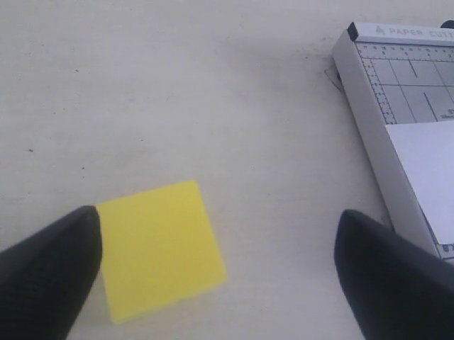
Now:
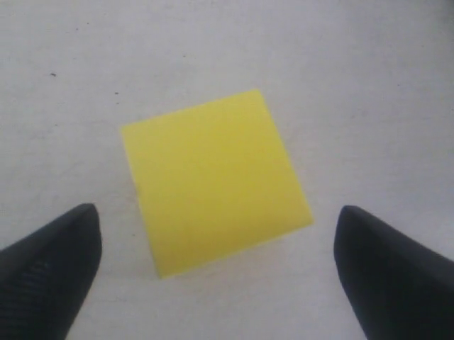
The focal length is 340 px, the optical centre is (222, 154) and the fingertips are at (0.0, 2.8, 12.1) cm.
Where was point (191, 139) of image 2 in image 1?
[143, 218]
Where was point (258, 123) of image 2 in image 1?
[192, 208]
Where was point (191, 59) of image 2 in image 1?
[146, 143]
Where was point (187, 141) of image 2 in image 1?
[140, 219]
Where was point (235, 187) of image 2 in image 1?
[172, 255]
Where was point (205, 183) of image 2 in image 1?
[151, 252]
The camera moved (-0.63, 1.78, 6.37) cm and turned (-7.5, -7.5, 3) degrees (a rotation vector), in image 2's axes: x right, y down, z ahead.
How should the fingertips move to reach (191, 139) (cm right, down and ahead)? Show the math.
In image 1: (143, 218)
Lens distortion: small
With the camera's turn undone = (143, 218) rotated by (7.5, 7.5, -3) degrees = (192, 175)
Parallax in y = 175 - 139 = 36 px
Pixels from centre = 175 - 154 = 21 px
Depth = (focal length * move down - pixels from centre * move ahead) / parallax = (340 * 1.78 - 21 * 6.37) / 36 = (605.2 - 133.77) / 36 = 471.43 / 36 = 13.1 cm
Right of the camera = (x - centre x) * depth / focal length = (191 - 222) * 13.1 / 340 = -1.2 cm
Down from the camera = (y - centre y) * depth / focal length = (139 - 154) * 13.1 / 340 = -0.6 cm
From the fingertips = (right, down, depth) - fingertips = (-1.2, -0.6, 13.1) - (0.0, 2.8, 12.1) = (-1.2, -3.4, 1.0) cm
Is that point where the fingertips would close? no
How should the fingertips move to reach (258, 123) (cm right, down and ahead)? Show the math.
In image 1: (192, 208)
Lens distortion: small
With the camera's turn undone = (192, 208) rotated by (7.5, 7.5, -3) degrees = (238, 163)
Parallax in y = 163 - 123 = 40 px
Pixels from centre = 163 - 154 = 9 px
Depth = (focal length * move down - pixels from centre * move ahead) / parallax = (340 * 1.78 - 9 * 6.37) / 40 = (605.2 - 57.33) / 40 = 547.87 / 40 = 13.7 cm
Right of the camera = (x - centre x) * depth / focal length = (258 - 222) * 13.7 / 340 = 1.5 cm
Down from the camera = (y - centre y) * depth / focal length = (123 - 154) * 13.7 / 340 = -1.2 cm
From the fingertips = (right, down, depth) - fingertips = (1.5, -1.2, 13.7) - (0.0, 2.8, 12.1) = (1.5, -4.0, 1.6) cm
Is that point where the fingertips would close? no
